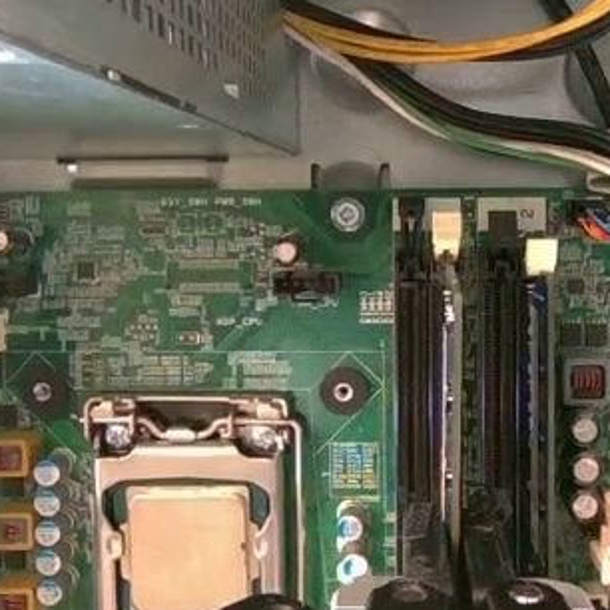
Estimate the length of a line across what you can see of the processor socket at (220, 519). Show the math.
True size ≈ 4.9 cm
Endpoints: (97, 527), (301, 514)
Size in pixels = √((301 − 97)² + (527 − 514)²) = 204 px
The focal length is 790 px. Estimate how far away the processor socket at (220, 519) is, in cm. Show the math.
Depth = focal length × true size / size in pixels = 790 × 4.9 / 204 = 19.0 cm
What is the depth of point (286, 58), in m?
0.18
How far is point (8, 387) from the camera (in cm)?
19.6
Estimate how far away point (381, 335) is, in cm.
19.3
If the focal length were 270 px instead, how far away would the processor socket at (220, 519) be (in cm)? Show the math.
Depth = focal length × true size / size in pixels = 270 × 4.9 / 204 = 6.5 cm
